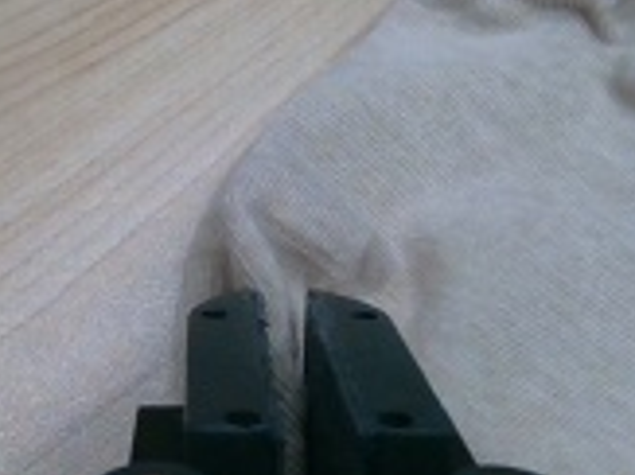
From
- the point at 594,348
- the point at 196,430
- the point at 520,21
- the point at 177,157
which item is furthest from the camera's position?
the point at 520,21

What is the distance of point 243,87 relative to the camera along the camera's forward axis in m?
0.170

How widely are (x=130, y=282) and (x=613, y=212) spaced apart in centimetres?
8.3

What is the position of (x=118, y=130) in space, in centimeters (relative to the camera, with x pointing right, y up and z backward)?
(-3.8, 2.0, -15.9)

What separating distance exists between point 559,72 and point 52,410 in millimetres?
117

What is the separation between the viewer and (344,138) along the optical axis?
0.154 m

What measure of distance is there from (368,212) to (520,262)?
0.025 m

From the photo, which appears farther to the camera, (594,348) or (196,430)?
(594,348)

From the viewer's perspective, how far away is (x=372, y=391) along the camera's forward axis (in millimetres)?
85

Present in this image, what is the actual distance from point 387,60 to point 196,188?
0.153ft

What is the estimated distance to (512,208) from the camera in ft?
0.491

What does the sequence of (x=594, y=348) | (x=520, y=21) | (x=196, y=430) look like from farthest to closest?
1. (x=520, y=21)
2. (x=594, y=348)
3. (x=196, y=430)

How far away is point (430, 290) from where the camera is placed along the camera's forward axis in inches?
5.22

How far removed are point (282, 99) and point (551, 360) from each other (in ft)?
0.243

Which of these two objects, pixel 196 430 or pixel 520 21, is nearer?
pixel 196 430

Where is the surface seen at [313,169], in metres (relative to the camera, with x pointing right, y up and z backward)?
(-0.001, 0.011, -0.148)

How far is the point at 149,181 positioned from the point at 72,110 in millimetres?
22

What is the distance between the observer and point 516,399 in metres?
0.121

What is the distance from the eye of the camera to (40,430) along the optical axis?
12.4 centimetres

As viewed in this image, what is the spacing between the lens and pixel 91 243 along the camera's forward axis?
0.473ft

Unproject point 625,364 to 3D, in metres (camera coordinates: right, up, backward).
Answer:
(0.044, -0.019, -0.128)

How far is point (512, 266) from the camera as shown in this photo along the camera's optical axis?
0.455 ft

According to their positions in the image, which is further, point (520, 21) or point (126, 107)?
point (520, 21)
